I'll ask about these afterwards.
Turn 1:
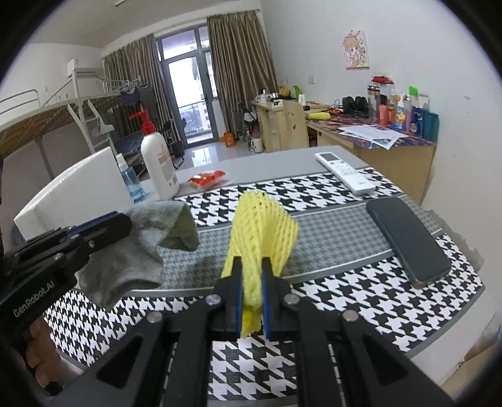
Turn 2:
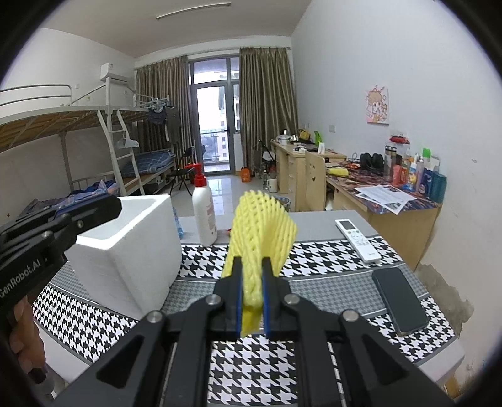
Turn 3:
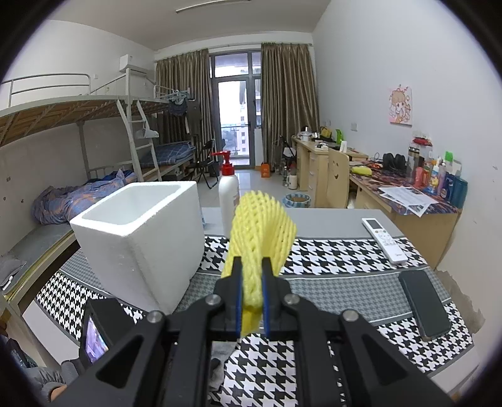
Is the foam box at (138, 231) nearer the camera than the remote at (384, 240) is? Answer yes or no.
yes
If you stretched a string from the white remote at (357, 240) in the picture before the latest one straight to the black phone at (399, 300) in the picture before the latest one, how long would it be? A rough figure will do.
199 mm
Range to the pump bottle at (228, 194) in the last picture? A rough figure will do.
400 mm
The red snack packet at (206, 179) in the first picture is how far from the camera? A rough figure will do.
384 mm
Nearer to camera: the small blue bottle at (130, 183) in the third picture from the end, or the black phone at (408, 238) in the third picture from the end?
the black phone
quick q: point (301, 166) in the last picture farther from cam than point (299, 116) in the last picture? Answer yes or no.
no
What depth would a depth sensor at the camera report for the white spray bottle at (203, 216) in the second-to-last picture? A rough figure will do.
426 mm
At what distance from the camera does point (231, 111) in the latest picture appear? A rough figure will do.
3559 mm
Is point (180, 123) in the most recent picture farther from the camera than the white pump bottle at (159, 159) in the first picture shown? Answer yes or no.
yes
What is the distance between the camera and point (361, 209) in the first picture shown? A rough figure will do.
272 mm
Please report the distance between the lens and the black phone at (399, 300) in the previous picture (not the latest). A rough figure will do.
242 mm
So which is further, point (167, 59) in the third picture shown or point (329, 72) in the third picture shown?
point (167, 59) in the third picture shown
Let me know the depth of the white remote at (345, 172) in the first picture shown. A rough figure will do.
333 mm
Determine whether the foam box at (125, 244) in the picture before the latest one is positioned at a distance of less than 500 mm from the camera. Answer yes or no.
yes
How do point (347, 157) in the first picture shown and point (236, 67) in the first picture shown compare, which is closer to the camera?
point (347, 157) in the first picture shown
